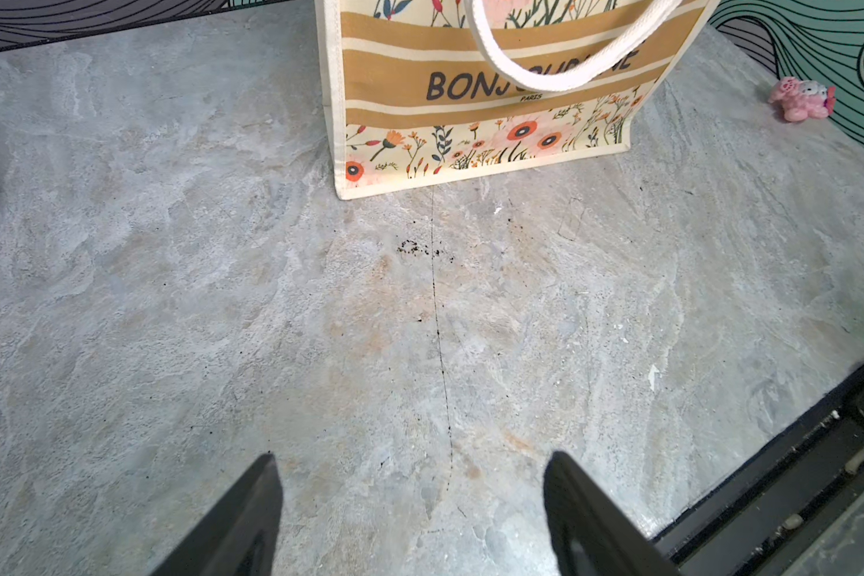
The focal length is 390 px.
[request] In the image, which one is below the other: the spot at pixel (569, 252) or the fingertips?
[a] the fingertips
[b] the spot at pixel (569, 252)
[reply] [a] the fingertips
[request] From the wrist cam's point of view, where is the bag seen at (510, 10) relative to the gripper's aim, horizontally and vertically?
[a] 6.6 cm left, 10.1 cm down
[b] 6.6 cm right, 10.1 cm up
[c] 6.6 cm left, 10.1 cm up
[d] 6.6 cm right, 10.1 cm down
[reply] [b] 6.6 cm right, 10.1 cm up
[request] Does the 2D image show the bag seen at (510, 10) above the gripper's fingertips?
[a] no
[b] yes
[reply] [b] yes
